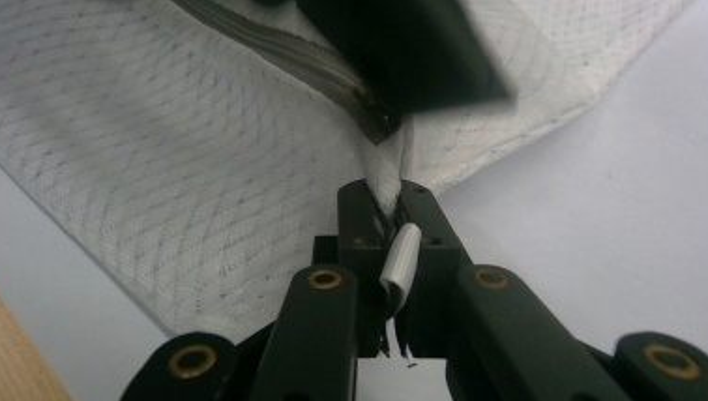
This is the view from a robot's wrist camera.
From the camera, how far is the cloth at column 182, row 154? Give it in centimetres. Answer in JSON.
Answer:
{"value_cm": 14.7}
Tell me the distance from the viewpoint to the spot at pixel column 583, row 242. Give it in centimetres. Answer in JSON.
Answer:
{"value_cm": 16.4}
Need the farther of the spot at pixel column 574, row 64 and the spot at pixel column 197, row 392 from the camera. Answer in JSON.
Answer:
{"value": "spot at pixel column 574, row 64"}
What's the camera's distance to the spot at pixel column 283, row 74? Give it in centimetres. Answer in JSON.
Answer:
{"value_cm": 16.7}
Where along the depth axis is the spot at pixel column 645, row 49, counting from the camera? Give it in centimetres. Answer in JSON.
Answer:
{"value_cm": 20.0}
